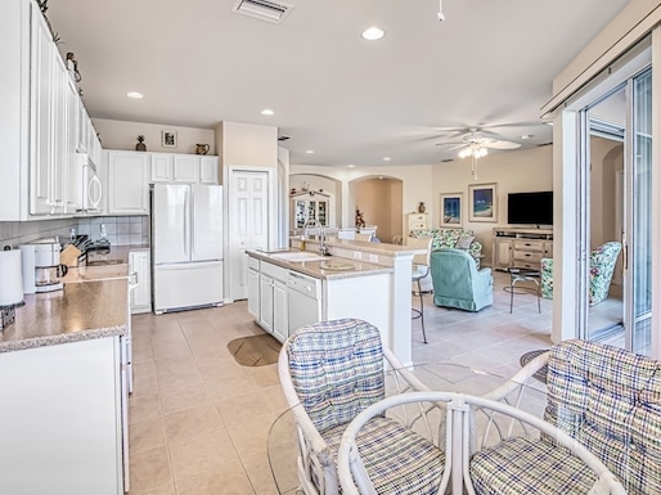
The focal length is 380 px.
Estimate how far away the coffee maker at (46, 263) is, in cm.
237.7
